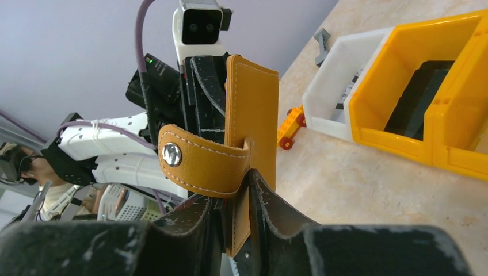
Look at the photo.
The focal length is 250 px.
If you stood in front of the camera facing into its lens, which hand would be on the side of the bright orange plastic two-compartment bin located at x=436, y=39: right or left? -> Left.
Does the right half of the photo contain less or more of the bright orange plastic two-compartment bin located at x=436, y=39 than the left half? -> More.
